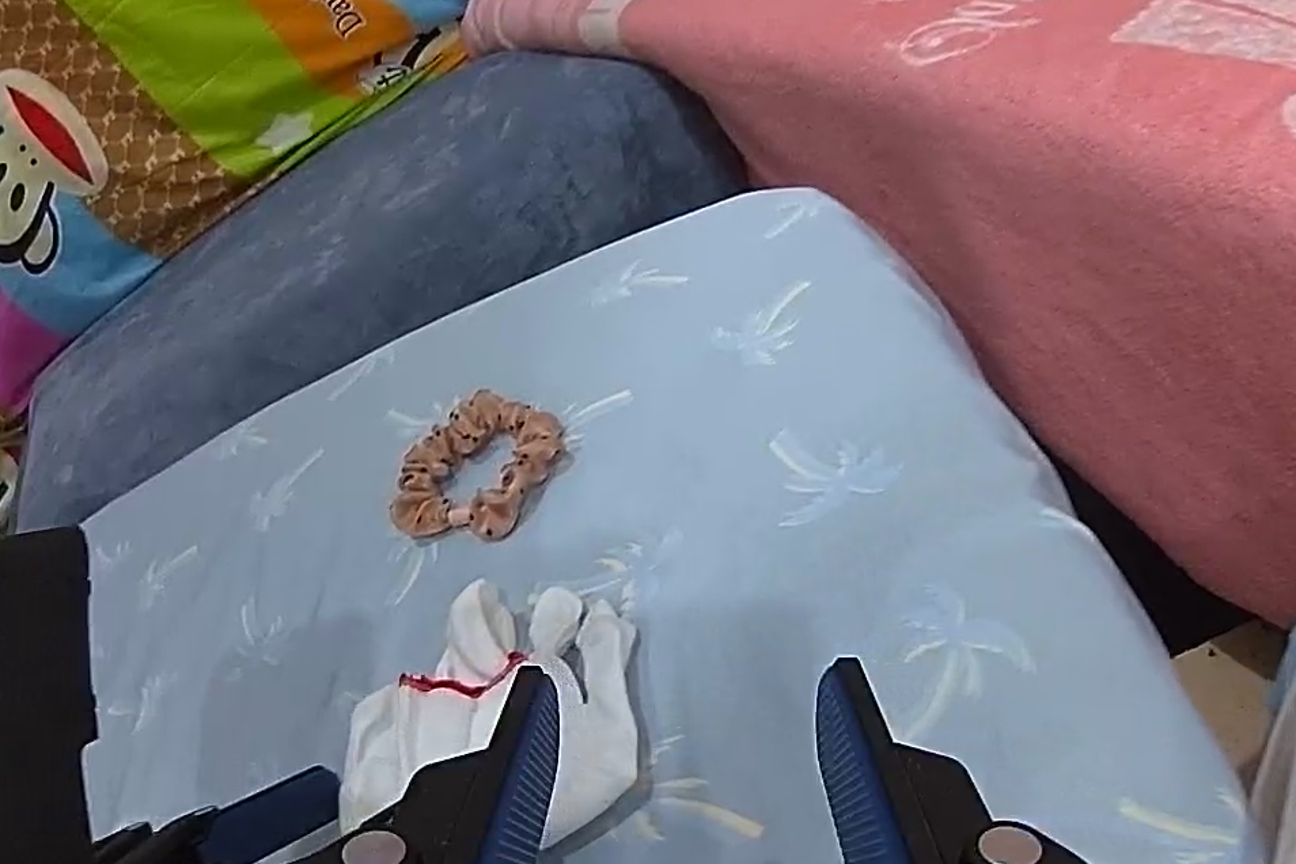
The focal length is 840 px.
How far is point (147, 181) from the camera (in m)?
0.75
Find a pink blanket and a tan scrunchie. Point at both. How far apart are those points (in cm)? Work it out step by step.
Pink blanket: at (1273, 174), depth ≈ 25.3 cm
Tan scrunchie: at (480, 419), depth ≈ 35.4 cm
Gap across the image ≈ 33.1 cm
Depth gap = 35.4 − 25.3 = 10.1 cm
Total distance = √(gap across the image² + depth gap²) = √(33.1² + 10.1²) = 34.6 cm
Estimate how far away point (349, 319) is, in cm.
60.9
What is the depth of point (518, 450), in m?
0.33
